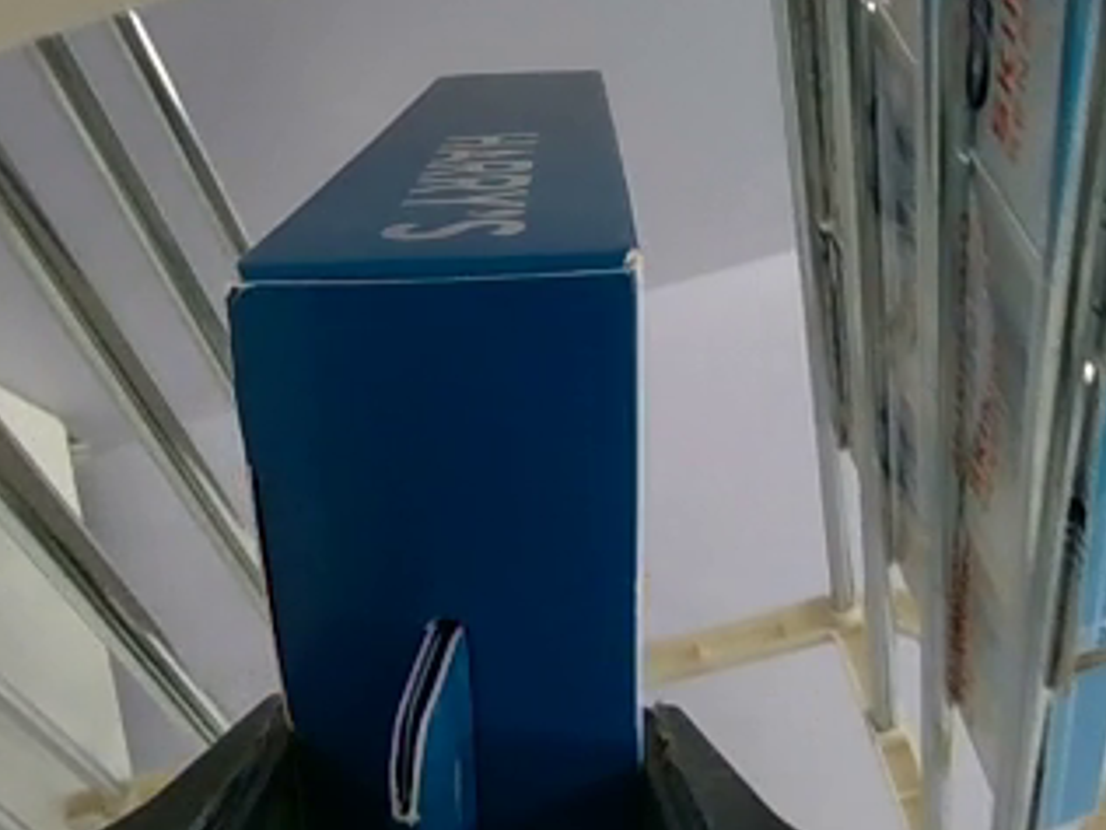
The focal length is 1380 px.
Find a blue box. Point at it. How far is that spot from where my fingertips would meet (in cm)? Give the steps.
Where the fingertips would meet: pixel (485, 724), depth ≈ 14.9 cm
Blue box: pixel (442, 320), depth ≈ 11.0 cm
Forward = object depth - fingertip depth = 11.0 - 14.9 = -3.9 cm
Right of the fingertips ≈ -0.2 cm
Down from the fingertips ≈ -3.7 cm
Distance = √(forward² + right² + down²) = √((-3.9)² + (-0.2)² + (-3.7)²) = 5.4 cm
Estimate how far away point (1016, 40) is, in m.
0.220
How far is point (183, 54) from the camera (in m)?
0.459
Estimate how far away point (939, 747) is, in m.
0.440
